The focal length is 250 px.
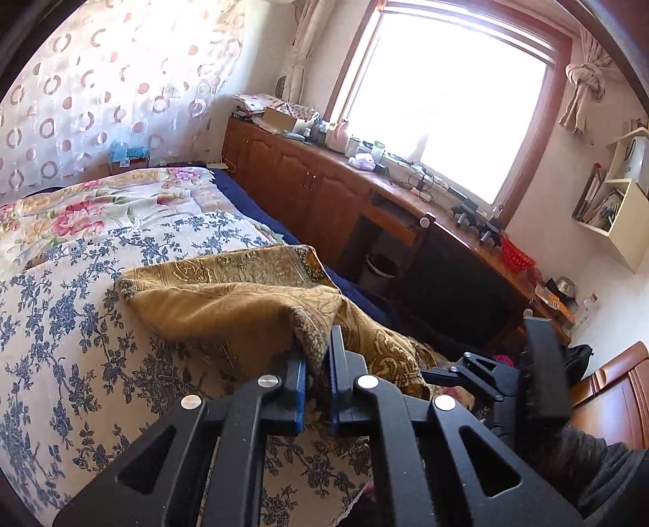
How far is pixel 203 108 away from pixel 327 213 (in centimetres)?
134.7

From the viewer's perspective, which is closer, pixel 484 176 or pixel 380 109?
pixel 484 176

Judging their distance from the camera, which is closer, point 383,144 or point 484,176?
point 484,176

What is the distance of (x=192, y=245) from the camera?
350 millimetres

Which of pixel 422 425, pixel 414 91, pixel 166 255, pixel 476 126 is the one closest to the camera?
pixel 422 425

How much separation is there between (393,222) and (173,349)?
3.722ft

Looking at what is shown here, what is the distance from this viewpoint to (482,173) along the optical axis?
1181 mm

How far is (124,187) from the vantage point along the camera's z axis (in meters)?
0.829

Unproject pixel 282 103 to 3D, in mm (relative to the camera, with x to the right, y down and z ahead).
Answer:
(-285, -1321, 1613)

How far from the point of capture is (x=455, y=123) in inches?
46.62

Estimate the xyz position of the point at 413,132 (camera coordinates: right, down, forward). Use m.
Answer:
(0.633, -0.936, 1.389)

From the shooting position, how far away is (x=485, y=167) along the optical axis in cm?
115.3

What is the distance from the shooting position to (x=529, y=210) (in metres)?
0.961

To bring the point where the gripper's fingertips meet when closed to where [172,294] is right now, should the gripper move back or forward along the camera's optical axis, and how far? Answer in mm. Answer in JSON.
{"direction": "forward", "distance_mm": 69}

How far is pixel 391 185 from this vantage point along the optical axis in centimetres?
126.6

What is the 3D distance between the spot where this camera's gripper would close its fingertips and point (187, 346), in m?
0.176

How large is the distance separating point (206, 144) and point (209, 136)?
0.077m

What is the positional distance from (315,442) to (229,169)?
84.23 inches

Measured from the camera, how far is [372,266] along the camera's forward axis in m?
1.454

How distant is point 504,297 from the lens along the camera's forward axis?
572 millimetres

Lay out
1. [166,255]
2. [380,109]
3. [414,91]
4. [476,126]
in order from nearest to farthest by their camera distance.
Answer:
[166,255] < [476,126] < [414,91] < [380,109]

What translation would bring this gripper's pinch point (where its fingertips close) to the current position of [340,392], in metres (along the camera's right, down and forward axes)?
(0.007, 0.004, -0.056)

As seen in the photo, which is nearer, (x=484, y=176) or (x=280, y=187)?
(x=484, y=176)

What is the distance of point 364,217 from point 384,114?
849 millimetres

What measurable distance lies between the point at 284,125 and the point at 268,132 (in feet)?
0.389

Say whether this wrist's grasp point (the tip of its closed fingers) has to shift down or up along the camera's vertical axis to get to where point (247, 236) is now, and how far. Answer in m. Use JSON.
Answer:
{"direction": "up", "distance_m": 0.098}

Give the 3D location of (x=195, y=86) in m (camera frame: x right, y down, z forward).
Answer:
(-0.922, -1.401, 1.306)
